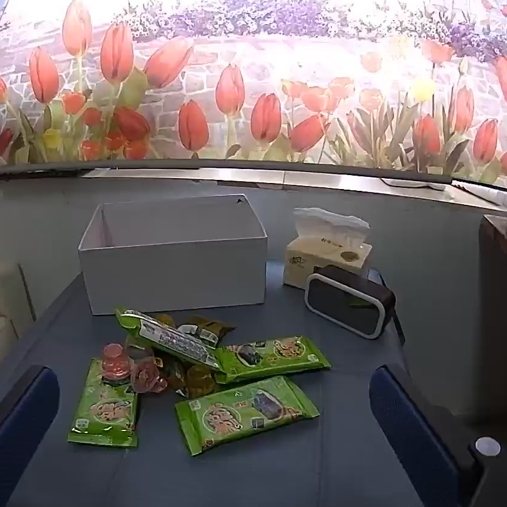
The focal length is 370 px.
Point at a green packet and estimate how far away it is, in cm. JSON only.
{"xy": [246, 409], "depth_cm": 40.2}
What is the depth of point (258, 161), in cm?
71.2
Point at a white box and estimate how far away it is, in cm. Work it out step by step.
Position in the image: (185, 253)
Edges: (79, 260), (267, 248)
Apparent size = √((267 − 79)² + (260 − 248)²) = 188 px
Physical size ≈ 28.3 cm
Distance = focal length × physical size / apparent size = 370 × 28.3 / 188 = 55.7 cm
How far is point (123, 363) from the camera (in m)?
0.454
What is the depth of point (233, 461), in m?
0.355
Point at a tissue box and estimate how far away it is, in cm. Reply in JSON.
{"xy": [307, 255], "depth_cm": 60.8}
